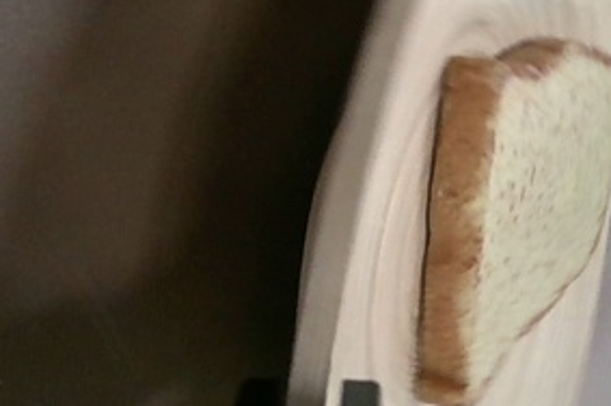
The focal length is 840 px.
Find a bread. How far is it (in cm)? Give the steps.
Pixel: (525, 145)
Opposite edges: (502, 362), (538, 40)
Size in the image = sqrt((538 - 502)^2 + (362 - 40)^2) = 324 px
Real size: about 9.9 cm
Depth = focal length * real size / size in the image = 840 * 9.9 / 324 = 25.7 cm
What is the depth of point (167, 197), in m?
0.19
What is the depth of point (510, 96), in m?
0.22
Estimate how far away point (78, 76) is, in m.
0.16
